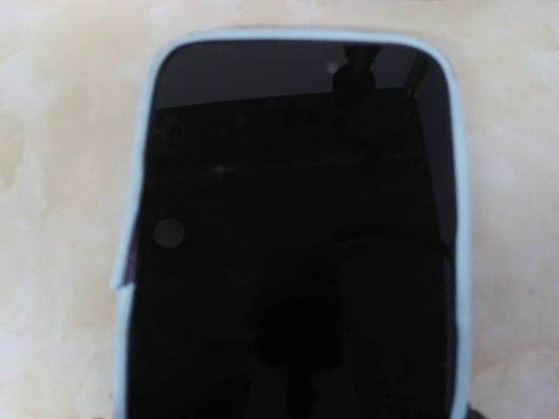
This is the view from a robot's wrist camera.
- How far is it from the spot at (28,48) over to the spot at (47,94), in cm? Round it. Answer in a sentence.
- Between the spot at (28,48) and the spot at (47,94), the distance is 2 centimetres.
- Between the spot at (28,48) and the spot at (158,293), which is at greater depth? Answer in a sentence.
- As for the spot at (28,48) and the spot at (158,293), the farther away is the spot at (28,48).
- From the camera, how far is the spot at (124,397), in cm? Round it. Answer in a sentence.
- The range from the camera to the spot at (124,397) is 10 centimetres.
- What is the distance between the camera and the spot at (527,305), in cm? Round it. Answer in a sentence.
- Seen from the camera, the spot at (527,305) lies at a depth of 10 centimetres.
